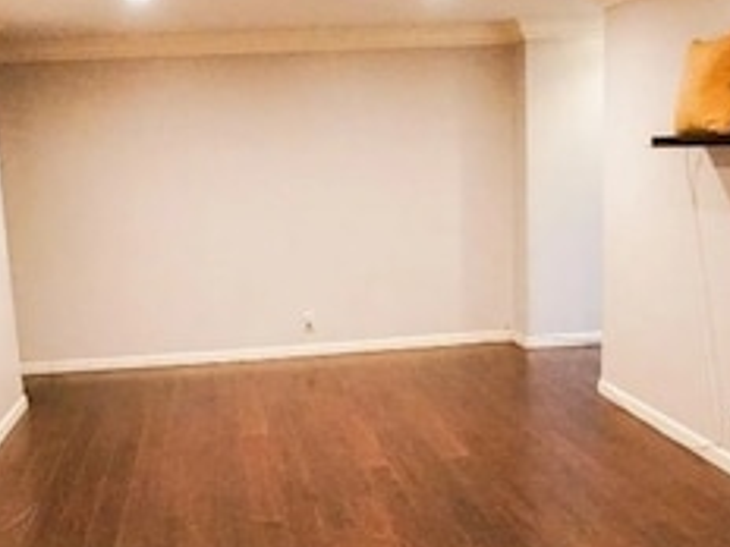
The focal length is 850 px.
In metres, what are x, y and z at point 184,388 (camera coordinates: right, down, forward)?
(-1.25, 0.79, 5.67)

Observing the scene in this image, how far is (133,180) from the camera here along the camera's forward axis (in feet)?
19.9

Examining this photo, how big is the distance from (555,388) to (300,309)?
2026 mm

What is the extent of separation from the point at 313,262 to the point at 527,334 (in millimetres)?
1715

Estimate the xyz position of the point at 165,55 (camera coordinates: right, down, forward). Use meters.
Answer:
(-1.43, -1.53, 5.99)

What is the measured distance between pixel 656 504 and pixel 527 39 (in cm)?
368

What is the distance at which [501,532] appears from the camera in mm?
3370

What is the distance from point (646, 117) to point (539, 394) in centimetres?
175

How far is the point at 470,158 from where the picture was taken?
21.5 ft

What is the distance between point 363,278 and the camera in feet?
21.3

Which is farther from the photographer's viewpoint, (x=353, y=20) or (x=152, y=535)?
(x=353, y=20)

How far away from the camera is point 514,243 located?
6.65 meters

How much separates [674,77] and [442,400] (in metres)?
2.22

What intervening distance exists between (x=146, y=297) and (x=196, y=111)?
1408mm

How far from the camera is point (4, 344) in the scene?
504cm

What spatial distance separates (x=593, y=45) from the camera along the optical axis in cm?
629

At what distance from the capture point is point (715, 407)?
13.2ft

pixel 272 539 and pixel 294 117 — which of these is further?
pixel 294 117

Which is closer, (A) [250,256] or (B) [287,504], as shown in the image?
(B) [287,504]

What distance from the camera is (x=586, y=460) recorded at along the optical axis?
413 centimetres

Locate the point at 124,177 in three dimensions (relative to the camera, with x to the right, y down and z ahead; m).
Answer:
(-1.75, -0.68, 6.06)
